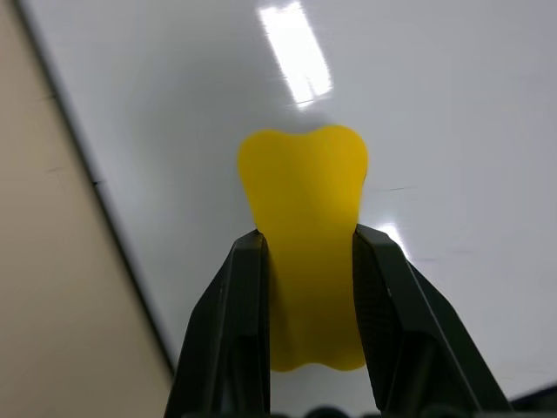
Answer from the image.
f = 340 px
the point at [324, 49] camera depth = 4.3 inches.
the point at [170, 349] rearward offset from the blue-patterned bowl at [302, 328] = Not in view.
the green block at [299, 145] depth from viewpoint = No green block in view.
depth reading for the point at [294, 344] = 3.6 inches.
